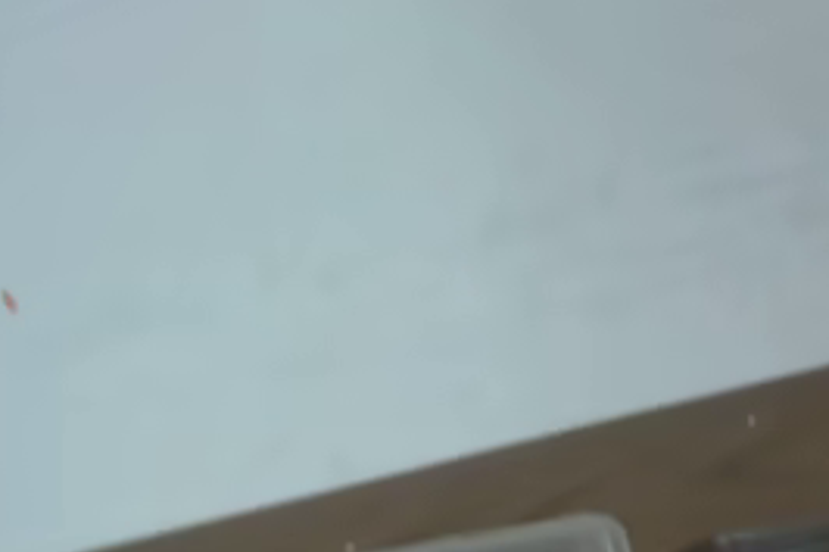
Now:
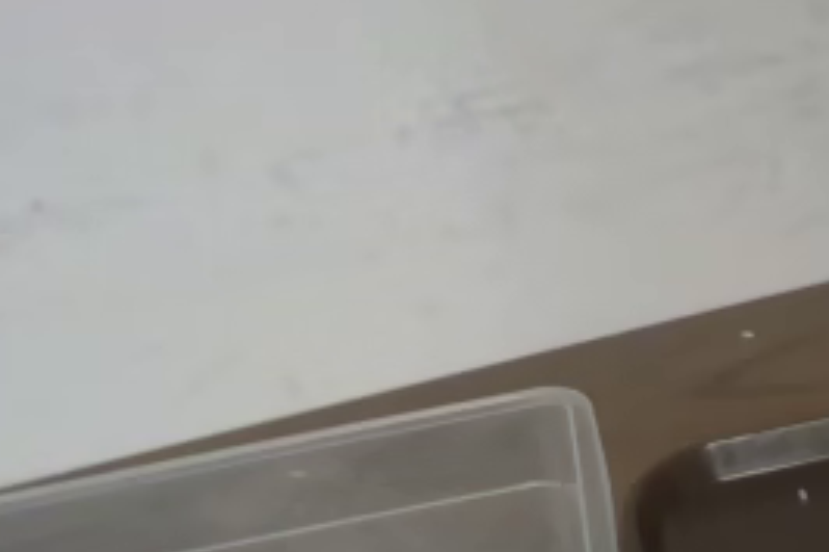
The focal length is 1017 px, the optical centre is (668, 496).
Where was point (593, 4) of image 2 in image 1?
[617, 132]
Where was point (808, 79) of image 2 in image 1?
[808, 192]
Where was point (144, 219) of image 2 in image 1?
[215, 321]
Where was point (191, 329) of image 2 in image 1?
[253, 414]
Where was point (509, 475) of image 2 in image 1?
out of view
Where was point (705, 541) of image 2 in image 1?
out of view
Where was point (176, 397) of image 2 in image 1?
[237, 474]
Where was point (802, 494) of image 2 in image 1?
out of view
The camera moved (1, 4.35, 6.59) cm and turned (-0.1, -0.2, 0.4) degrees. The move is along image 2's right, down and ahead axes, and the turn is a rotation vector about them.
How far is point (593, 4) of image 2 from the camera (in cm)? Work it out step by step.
In image 1: (617, 132)
Lens distortion: small
Without the rotation = (617, 132) rotated by (0.1, 0.2, -0.4) degrees = (618, 130)
Shift in y = 130 - 4 = 126 px
Pixels from centre = 130 - 496 = -366 px
Depth = (focal length * move down - pixels from centre * move ahead) / shift = (1017 * 4.35 - (-366) * 6.59) / 126 = (4423.95 - (-2411.94)) / 126 = 6835.89 / 126 = 54.3 cm
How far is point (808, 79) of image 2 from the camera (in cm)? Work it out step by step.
In image 1: (808, 192)
Lens distortion: small
Without the rotation = (808, 192) rotated by (0.1, 0.2, -0.4) degrees = (810, 189)
Shift in y = 189 - 79 = 110 px
Pixels from centre = 189 - 496 = -307 px
Depth = (focal length * move down - pixels from centre * move ahead) / shift = (1017 * 4.35 - (-307) * 6.59) / 110 = (4423.95 - (-2023.13)) / 110 = 6447.08 / 110 = 58.6 cm
